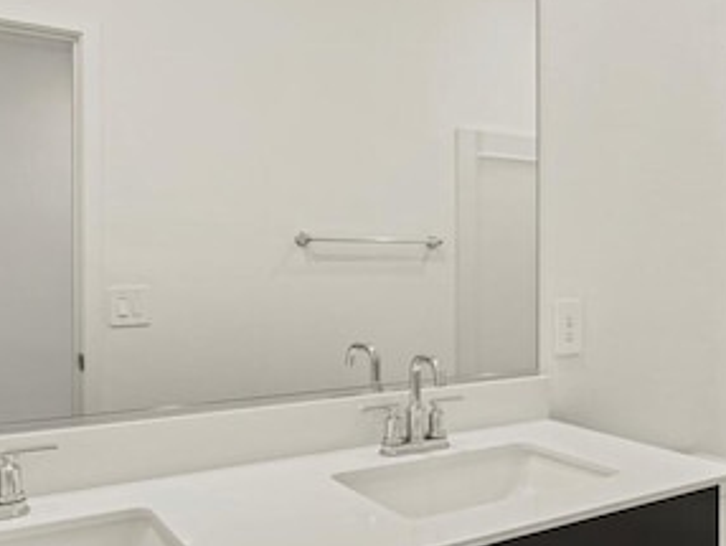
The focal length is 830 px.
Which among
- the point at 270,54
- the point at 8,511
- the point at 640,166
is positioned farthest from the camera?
the point at 640,166

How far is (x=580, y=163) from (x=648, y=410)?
2.15ft

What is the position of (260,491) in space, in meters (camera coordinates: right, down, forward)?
(-0.16, 0.35, 1.37)

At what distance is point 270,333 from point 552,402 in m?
0.70

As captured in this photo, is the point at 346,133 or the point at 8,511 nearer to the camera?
the point at 8,511

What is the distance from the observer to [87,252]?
4.83 feet

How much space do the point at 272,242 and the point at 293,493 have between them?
1.62 feet

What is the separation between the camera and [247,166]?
1.60 meters

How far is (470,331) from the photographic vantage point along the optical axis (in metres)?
1.81

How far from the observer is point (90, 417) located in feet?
4.79

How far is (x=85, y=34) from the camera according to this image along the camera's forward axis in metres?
1.47

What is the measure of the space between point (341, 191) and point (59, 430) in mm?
667

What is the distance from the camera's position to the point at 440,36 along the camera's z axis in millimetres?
1798

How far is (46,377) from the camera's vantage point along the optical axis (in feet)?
4.71

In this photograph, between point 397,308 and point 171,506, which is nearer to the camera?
point 171,506

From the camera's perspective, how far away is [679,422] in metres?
2.11

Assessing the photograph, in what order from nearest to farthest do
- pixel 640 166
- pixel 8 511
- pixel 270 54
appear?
pixel 8 511, pixel 270 54, pixel 640 166

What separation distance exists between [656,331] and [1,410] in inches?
58.1

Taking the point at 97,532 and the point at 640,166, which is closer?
the point at 97,532

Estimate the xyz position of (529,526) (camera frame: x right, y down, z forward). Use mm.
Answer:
(243, 366, 1182)

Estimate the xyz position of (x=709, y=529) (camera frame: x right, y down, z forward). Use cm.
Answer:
(62, 46, 142)

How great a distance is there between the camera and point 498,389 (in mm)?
1825

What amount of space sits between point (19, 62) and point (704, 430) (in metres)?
1.81
